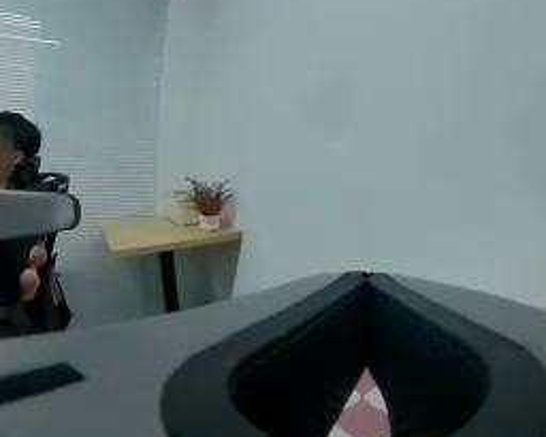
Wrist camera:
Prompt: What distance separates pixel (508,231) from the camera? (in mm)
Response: about 579 mm

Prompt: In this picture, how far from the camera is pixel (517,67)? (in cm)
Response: about 47.9 cm

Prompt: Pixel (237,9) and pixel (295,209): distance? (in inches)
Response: about 44.2 in

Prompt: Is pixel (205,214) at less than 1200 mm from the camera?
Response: no

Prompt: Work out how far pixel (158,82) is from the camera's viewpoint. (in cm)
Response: about 190.2 cm

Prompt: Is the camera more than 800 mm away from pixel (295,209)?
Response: yes

